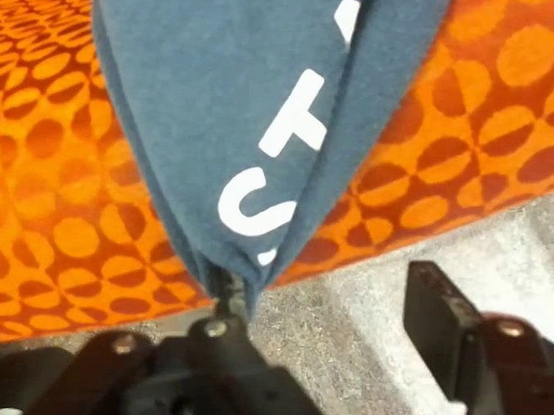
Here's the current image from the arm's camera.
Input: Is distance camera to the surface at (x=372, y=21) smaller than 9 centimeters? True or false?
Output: false
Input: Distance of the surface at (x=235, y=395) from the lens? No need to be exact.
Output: 10 centimeters
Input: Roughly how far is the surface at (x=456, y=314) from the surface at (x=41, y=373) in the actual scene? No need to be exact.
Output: 126 centimeters
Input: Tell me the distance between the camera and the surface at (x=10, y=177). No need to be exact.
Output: 17 centimeters
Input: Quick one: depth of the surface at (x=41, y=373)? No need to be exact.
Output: 123 centimeters
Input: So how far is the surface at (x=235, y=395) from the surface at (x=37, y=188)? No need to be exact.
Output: 10 centimeters
